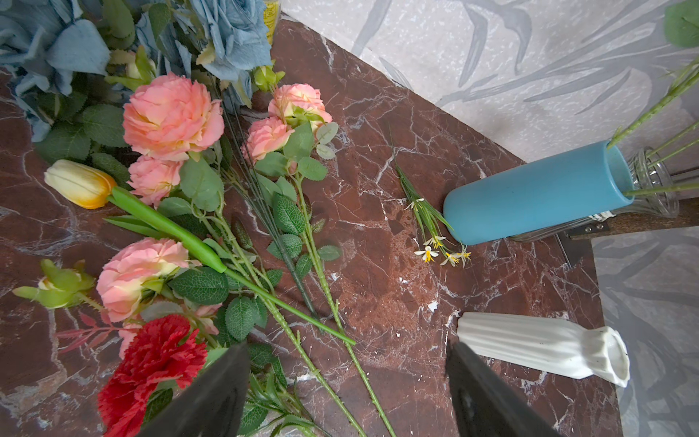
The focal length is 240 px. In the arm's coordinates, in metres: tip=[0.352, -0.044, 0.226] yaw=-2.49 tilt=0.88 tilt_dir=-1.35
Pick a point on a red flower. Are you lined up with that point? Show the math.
Red flower: at (158, 360)
Spot straight below the gripper: (264, 319)
Offset right in the image ≈ -0.079 m
Offset up in the image ≈ -0.016 m
Image right, in the arm's axes = (cos(yaw), sin(yaw)) = (cos(-2.49), sin(-2.49)) = (-0.795, -0.606)
Image up, in the arm's axes = (-sin(yaw), cos(yaw)) = (0.606, -0.795)
Move = offset right * image right + offset up * image up = -0.079 * (-0.795, -0.606) + (-0.016) * (0.606, -0.795) = (0.053, 0.061) m
Target = tip + move = (0.352, -0.044) + (0.053, 0.061) = (0.405, 0.017) m
Length of the move = sqrt(0.053^2 + 0.061^2) = 0.081 m
Lined up (within 0.02 m)? 0.081 >= 0.02, so no
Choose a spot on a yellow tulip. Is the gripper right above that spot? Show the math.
Yellow tulip: at (83, 184)
Spot straight below the gripper: (264, 319)
Offset right in the image ≈ -0.164 m
Offset up in the image ≈ 0.107 m
Image right, in the arm's axes = (cos(yaw), sin(yaw)) = (cos(-2.49), sin(-2.49)) = (-0.795, -0.606)
Image up, in the arm's axes = (-sin(yaw), cos(yaw)) = (0.606, -0.795)
Move = offset right * image right + offset up * image up = -0.164 * (-0.795, -0.606) + 0.107 * (0.606, -0.795) = (0.195, 0.014) m
Target = tip + move = (0.352, -0.044) + (0.195, 0.014) = (0.547, -0.030) m
Length of the move = sqrt(0.195^2 + 0.014^2) = 0.196 m
Lined up (within 0.02 m)? 0.196 >= 0.02, so no
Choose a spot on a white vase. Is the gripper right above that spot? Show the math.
White vase: at (549, 345)
Spot straight below the gripper: (264, 319)
Offset right in the image ≈ 0.301 m
Offset up in the image ≈ -0.028 m
Image right, in the arm's axes = (cos(yaw), sin(yaw)) = (cos(-2.49), sin(-2.49)) = (-0.795, -0.606)
Image up, in the arm's axes = (-sin(yaw), cos(yaw)) = (0.606, -0.795)
Move = offset right * image right + offset up * image up = 0.301 * (-0.795, -0.606) + (-0.028) * (0.606, -0.795) = (-0.256, -0.160) m
Target = tip + move = (0.352, -0.044) + (-0.256, -0.160) = (0.096, -0.204) m
Length of the move = sqrt((-0.256)^2 + (-0.160)^2) = 0.302 m
Lined up (within 0.02 m)? 0.302 >= 0.02, so no
